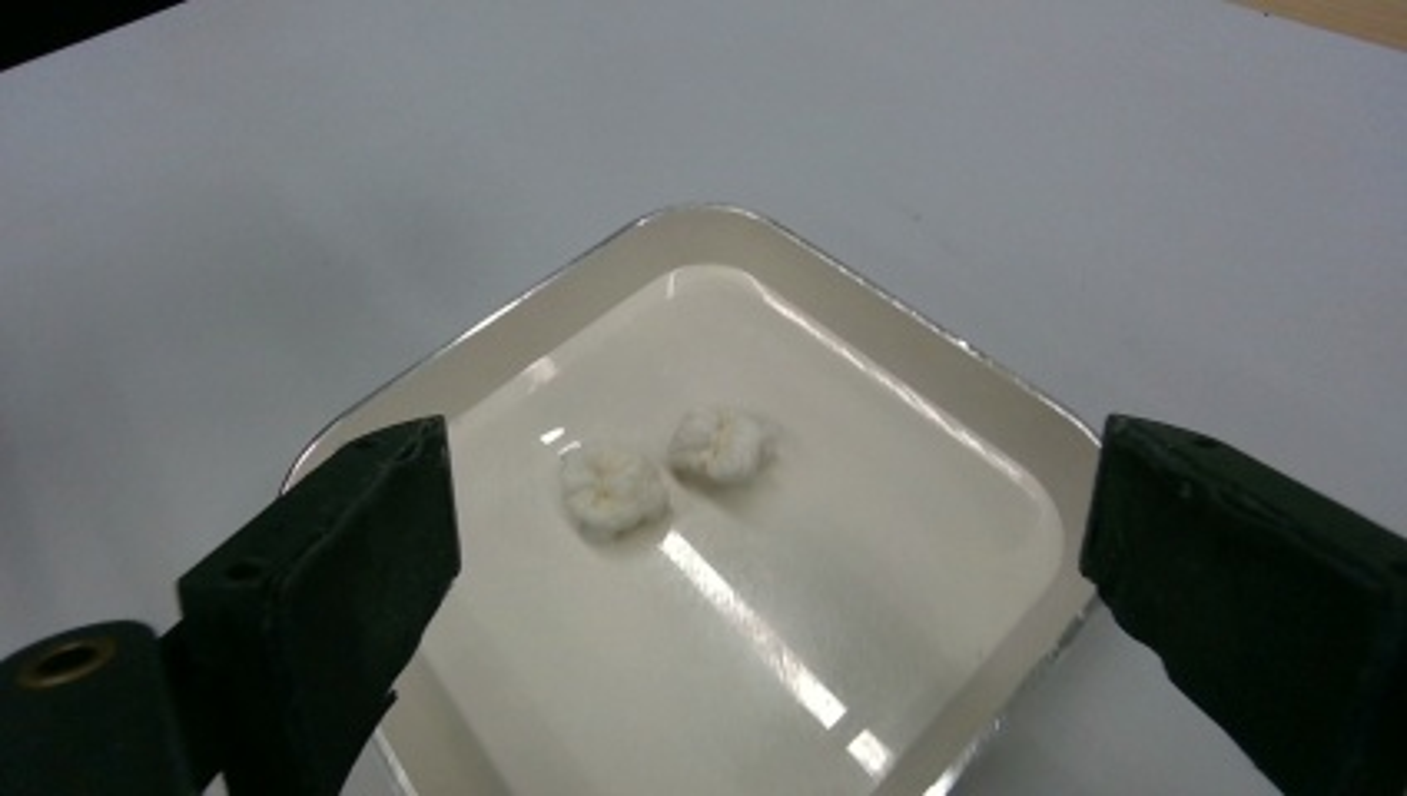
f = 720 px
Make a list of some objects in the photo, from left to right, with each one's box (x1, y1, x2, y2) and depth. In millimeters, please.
1. white cotton ball: [561, 444, 667, 541], 163 mm
2. white cotton ball: [667, 408, 773, 488], 167 mm

